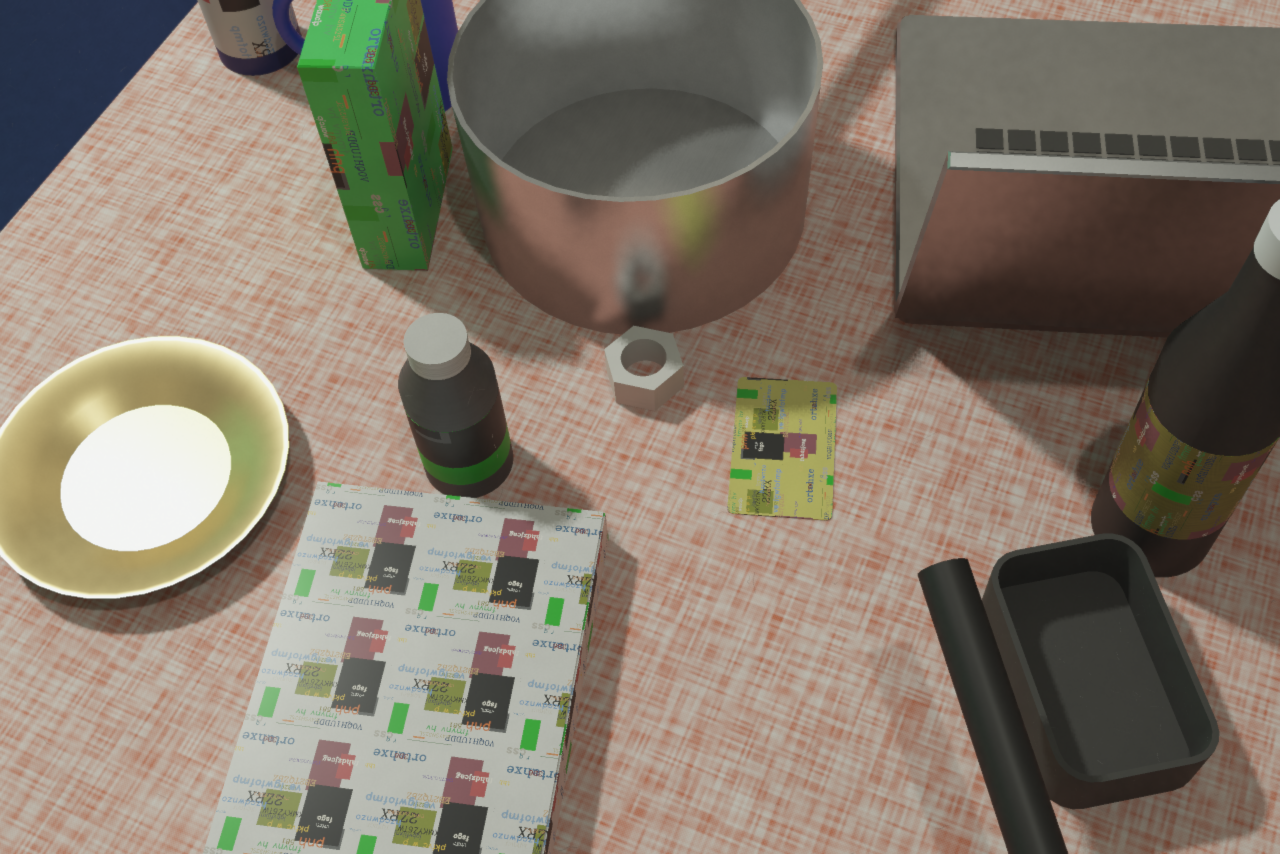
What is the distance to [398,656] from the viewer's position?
67.6 cm

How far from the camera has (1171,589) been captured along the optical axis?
0.707 meters

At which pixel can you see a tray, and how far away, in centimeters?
(1098,671), 68.2 centimeters

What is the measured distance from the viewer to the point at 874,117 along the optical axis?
889 mm

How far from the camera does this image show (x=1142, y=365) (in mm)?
780

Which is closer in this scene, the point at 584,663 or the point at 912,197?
the point at 584,663

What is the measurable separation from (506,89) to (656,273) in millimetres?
175

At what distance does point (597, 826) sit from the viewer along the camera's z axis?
655mm

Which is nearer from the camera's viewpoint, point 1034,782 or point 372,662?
point 1034,782

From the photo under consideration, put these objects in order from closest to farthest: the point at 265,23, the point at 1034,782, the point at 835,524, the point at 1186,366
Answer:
the point at 1034,782 → the point at 1186,366 → the point at 835,524 → the point at 265,23

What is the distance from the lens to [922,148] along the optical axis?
0.857 m

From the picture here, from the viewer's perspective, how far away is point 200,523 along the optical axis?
2.449 feet

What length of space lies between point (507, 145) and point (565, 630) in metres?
0.337

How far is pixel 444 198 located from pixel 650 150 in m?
0.129

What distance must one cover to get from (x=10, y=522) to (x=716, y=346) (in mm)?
384

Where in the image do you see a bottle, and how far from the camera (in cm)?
(454,408), 68.6 cm

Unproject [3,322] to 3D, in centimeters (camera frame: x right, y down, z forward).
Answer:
(-36.9, -6.1, 83.1)

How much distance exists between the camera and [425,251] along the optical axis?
2.717 feet

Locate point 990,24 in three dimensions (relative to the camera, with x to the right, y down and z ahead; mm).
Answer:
(223, -256, 912)
